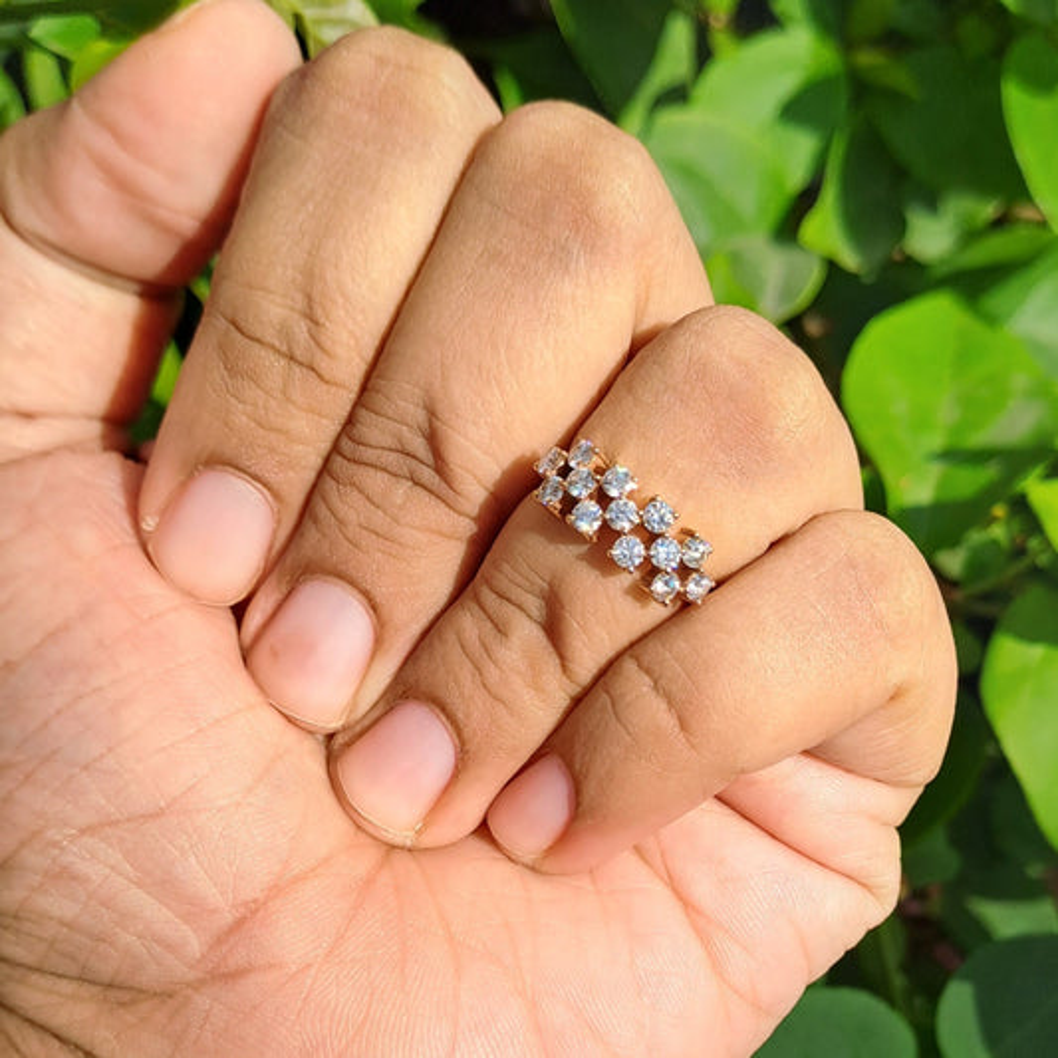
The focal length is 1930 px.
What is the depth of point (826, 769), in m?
0.189
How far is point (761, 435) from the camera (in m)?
0.169
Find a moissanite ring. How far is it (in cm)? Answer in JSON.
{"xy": [626, 523], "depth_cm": 16.4}
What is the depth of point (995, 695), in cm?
19.8
